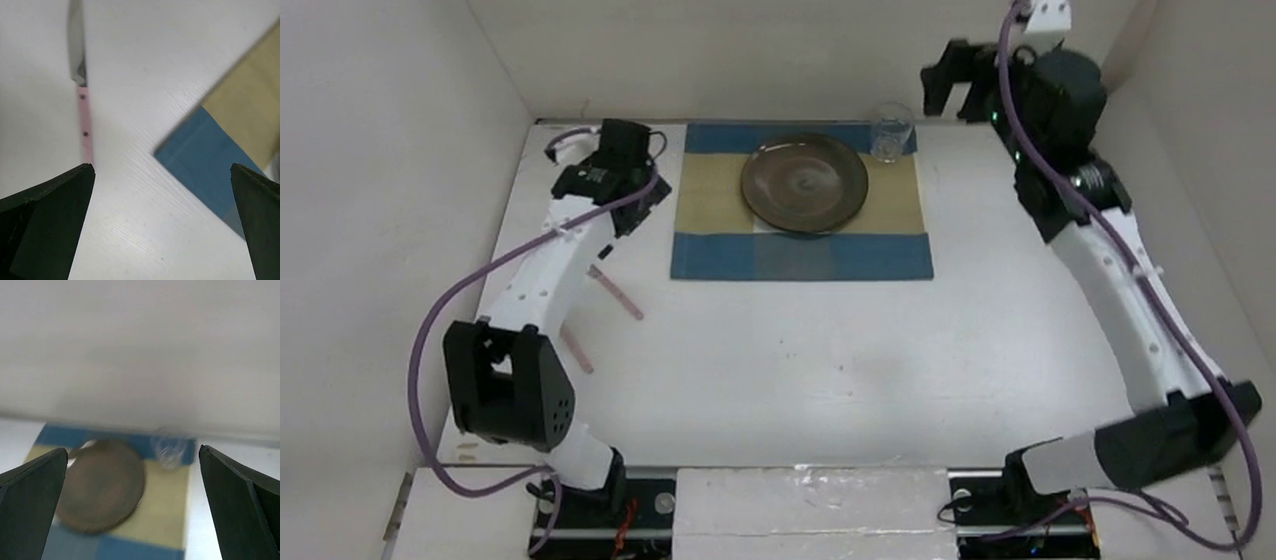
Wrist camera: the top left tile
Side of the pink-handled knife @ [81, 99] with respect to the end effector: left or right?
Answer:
left
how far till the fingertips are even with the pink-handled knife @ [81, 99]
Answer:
5.5 inches
